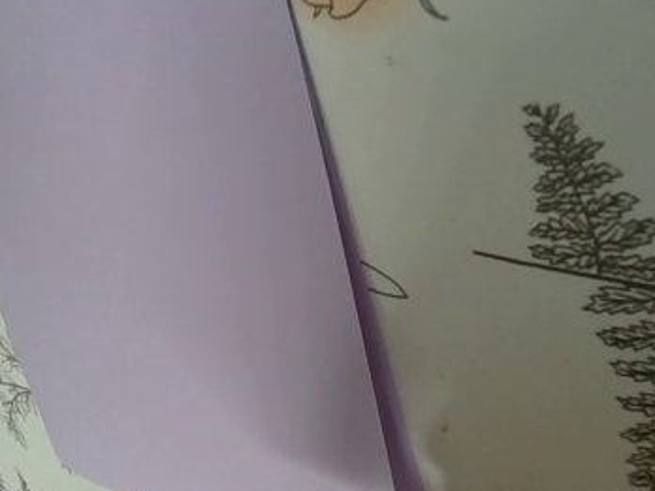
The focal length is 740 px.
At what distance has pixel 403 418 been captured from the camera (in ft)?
0.299

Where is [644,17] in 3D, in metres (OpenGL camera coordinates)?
(0.024, 0.017, -0.056)

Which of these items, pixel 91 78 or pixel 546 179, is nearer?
pixel 546 179

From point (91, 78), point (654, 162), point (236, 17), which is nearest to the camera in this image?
point (654, 162)

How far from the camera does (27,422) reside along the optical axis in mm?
182

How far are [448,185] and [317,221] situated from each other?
1.9 centimetres

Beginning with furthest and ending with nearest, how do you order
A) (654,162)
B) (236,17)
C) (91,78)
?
(91,78) > (236,17) > (654,162)

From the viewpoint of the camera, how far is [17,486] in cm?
21.2

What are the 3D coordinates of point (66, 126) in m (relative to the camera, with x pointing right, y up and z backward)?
(-0.040, 0.018, -0.113)

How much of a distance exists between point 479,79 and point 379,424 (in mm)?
47

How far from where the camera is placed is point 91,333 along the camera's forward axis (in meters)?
0.137

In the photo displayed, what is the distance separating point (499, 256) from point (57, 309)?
0.321 ft

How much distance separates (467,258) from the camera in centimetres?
7.5

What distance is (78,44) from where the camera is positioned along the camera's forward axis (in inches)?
4.06

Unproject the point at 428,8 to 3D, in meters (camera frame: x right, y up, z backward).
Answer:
(0.009, 0.021, -0.067)

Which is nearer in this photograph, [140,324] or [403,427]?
[403,427]

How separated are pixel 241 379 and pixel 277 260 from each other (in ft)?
0.083

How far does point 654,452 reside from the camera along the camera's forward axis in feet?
0.231

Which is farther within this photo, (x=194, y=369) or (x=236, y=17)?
(x=194, y=369)

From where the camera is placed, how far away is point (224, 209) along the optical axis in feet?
0.319

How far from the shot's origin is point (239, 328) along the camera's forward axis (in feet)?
0.347

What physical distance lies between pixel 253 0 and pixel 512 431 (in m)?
0.054

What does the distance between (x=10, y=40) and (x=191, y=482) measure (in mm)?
82
